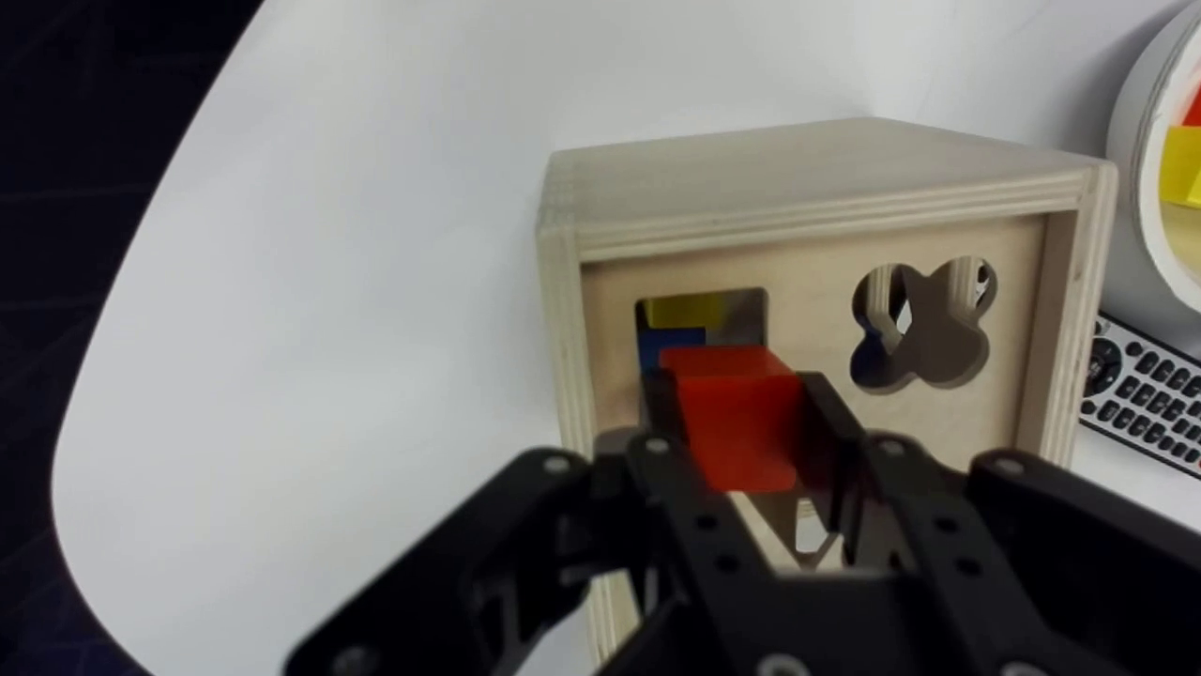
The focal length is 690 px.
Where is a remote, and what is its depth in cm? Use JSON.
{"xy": [1140, 407], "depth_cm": 32.9}
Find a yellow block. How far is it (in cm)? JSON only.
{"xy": [1174, 195], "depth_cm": 28.1}
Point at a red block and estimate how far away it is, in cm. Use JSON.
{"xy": [736, 383], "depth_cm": 16.0}
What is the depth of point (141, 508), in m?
0.34
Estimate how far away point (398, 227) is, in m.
0.30
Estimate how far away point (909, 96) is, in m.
0.29
